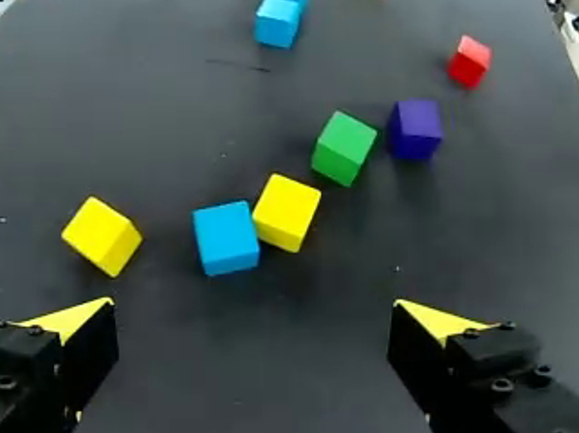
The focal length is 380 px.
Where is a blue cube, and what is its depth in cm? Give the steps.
Pixel: (224, 230)
Opposite edges: (197, 245), (255, 232)
Size in the image = √((255 - 197)² + (245 - 232)²) = 59 px
Physical size ≈ 3.1 cm
Distance = focal length × physical size / size in the image = 380 × 3.1 / 59 = 20.0 cm
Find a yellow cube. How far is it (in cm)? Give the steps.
Pixel: (284, 211)
Opposite edges: (257, 202), (309, 223)
Size in the image = √((309 - 257)² + (223 - 202)²) = 56 px
Physical size ≈ 3.0 cm
Distance = focal length × physical size / size in the image = 380 × 3.0 / 56 = 20.4 cm
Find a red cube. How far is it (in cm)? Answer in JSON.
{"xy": [469, 67], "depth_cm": 27.9}
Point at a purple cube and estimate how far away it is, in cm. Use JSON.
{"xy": [417, 127], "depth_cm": 23.4}
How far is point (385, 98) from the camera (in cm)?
28.5
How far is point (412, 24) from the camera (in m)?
0.337
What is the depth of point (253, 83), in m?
0.291
